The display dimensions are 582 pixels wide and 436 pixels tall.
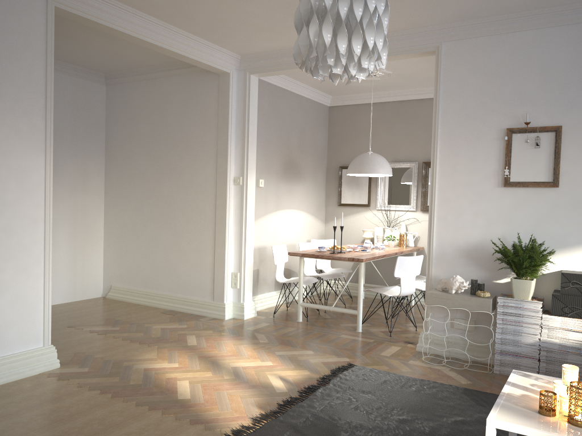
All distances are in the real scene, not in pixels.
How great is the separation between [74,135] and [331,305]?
12.2ft

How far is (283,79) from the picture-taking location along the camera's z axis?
6.06 m

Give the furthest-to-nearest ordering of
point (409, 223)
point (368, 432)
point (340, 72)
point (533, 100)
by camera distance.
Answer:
1. point (409, 223)
2. point (533, 100)
3. point (368, 432)
4. point (340, 72)

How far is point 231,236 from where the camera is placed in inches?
214

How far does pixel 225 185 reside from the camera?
5.36 metres

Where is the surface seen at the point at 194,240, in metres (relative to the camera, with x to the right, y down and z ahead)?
(-1.07, 0.17, 5.61)

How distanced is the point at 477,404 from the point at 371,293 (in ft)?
12.1

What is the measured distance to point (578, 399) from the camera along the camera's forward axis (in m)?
1.77

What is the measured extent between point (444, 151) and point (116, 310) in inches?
153

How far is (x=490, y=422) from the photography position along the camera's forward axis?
180cm

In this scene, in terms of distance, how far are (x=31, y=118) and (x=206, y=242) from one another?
2.40m

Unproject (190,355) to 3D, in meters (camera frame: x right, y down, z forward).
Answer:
(-0.82, 1.05, 4.09)

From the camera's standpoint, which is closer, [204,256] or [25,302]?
[25,302]

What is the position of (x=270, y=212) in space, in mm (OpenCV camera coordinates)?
(-243, -161, 6075)

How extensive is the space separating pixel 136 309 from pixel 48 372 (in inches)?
84.2

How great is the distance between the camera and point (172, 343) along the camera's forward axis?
14.5ft

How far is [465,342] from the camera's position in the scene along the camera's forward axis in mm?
4219

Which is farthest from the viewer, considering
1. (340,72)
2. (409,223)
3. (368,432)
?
(409,223)

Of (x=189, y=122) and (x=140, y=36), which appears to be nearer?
(x=140, y=36)

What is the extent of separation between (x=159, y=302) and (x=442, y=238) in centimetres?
331

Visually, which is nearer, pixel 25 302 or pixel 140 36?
pixel 25 302

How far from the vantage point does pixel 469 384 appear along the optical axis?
3610 mm

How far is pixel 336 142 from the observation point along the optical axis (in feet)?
23.5
